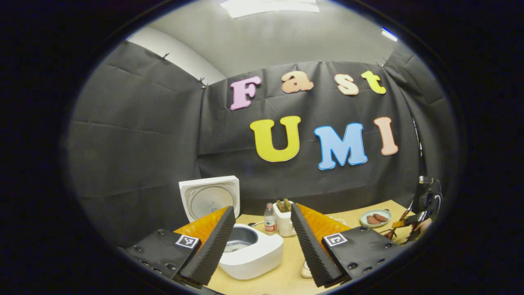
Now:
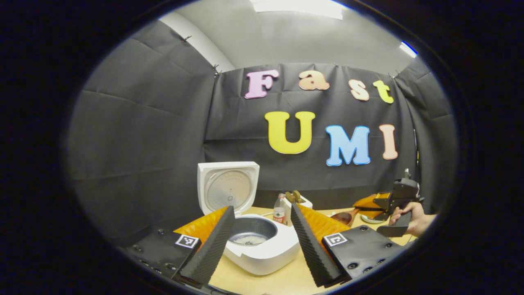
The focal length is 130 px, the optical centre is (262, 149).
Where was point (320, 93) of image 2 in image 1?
[304, 94]
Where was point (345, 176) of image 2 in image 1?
[341, 178]
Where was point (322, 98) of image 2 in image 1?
[308, 99]
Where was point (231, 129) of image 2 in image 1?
[221, 142]
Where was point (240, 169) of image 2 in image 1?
[219, 185]
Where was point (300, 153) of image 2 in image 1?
[290, 159]
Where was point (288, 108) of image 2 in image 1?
[272, 115]
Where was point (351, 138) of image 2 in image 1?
[343, 138]
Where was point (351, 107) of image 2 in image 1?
[340, 105]
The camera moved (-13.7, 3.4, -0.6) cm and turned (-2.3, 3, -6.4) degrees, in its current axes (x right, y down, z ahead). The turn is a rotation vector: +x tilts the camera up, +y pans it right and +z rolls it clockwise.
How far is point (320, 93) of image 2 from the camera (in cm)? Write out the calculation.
Match in image 1: (304, 94)
Lens distortion: too large to triangulate
Depth by eye ≈ 92.6 cm
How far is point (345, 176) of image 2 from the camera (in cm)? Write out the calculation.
Match in image 1: (341, 178)
Lens distortion: too large to triangulate
Depth by eye ≈ 81.1 cm
